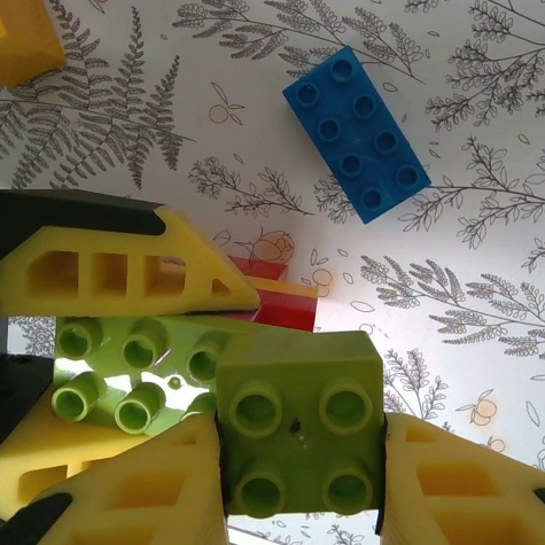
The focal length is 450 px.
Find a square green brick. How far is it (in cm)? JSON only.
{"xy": [301, 410], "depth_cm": 8.3}
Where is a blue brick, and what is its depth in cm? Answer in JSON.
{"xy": [336, 103], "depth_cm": 17.6}
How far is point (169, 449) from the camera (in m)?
0.076
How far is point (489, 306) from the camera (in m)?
0.204
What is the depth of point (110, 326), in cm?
10.7
